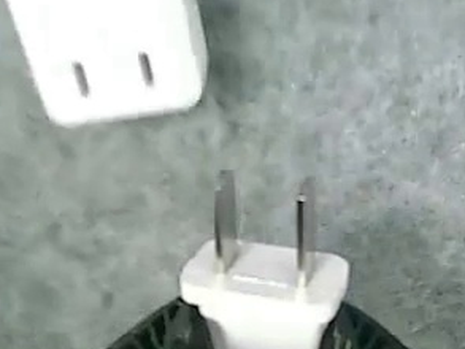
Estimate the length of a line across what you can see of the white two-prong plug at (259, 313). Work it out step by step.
Real size ≈ 2.5 cm
Opposite edges: (182, 288), (322, 333)
Size in pixels = √((322 - 182)² + (333 - 288)²) = 147 px
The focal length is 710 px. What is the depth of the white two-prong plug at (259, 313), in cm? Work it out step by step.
Distance = focal length · real size / size in pixels = 710 · 2.5 / 147 = 12.1 cm
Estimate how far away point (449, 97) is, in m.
0.15
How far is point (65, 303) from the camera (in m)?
0.17
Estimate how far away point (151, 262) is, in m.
0.17
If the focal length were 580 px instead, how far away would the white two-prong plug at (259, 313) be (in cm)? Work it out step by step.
Distance = focal length · real size / size in pixels = 580 · 2.5 / 147 = 9.9 cm
